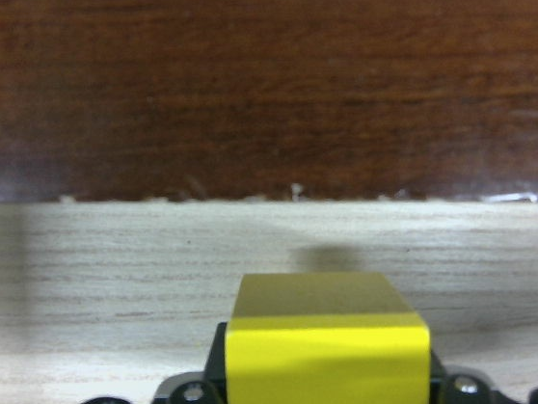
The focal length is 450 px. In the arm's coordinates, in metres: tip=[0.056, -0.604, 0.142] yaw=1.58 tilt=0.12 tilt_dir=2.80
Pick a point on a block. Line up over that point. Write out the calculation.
Block: at (327, 341)
Going straight down, the gripper lands at: (314, 344)
Offset right in the picture ≈ -0.002 m
Offset up in the picture ≈ 0.020 m
Picture right, in the arm's axes = (cos(yaw), sin(yaw)) = (cos(1.58), sin(1.58)) = (-0.009, 1.000)
Picture up, in the arm's axes = (-sin(yaw), cos(yaw)) = (-1.000, -0.009)
Move = offset right * picture right + offset up * picture up = -0.002 * (-0.009, 1.000) + 0.020 * (-1.000, -0.009) = (-0.020, -0.002) m
New position = tip + move = (0.056, -0.604) + (-0.020, -0.002) = (0.036, -0.606) m
Length of the move = sqrt((-0.020)^2 + (-0.002)^2) = 0.02010 m
Lined up to begin with (within 0.02 m)? 0.02010 >= 0.02, so no
